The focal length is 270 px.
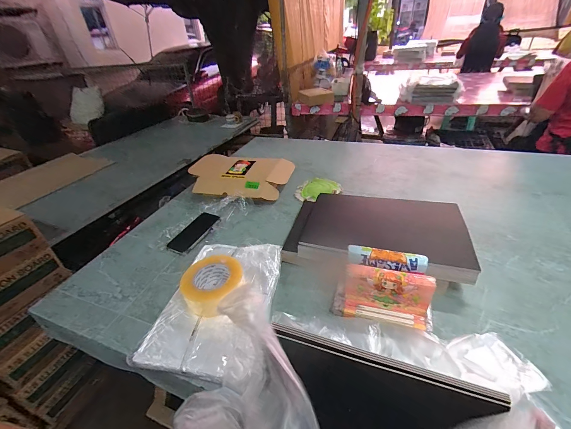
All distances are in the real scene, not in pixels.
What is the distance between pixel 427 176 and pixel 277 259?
0.697 m

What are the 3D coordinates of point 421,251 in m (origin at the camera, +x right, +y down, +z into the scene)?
(0.306, 0.082, 0.598)

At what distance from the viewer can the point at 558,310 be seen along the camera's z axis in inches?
20.61

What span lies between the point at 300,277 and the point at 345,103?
1.865 meters

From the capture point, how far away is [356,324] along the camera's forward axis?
1.698 ft

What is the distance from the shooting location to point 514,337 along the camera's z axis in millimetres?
489

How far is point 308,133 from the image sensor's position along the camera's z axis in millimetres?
2800

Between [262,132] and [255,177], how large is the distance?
73.45 inches

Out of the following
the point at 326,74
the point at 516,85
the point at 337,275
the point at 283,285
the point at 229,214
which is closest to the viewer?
the point at 337,275

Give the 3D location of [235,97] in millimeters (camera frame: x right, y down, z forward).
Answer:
(-503, -1166, 2655)

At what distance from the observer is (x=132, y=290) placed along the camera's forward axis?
0.687 metres

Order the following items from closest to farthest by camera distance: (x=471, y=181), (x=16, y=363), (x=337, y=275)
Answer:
(x=337, y=275), (x=471, y=181), (x=16, y=363)

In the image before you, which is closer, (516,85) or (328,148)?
(328,148)

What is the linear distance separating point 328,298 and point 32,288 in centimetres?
119.6

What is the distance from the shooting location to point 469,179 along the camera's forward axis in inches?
37.94

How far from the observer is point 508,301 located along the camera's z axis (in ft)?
1.808

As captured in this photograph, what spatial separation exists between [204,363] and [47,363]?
114.3cm

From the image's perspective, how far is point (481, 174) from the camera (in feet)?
3.300

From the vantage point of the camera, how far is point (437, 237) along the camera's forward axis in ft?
2.033

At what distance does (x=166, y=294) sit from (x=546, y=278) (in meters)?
0.879

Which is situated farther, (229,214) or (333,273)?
(229,214)

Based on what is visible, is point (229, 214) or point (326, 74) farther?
point (326, 74)

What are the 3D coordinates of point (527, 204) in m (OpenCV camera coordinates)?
(0.747, -0.032, 0.824)
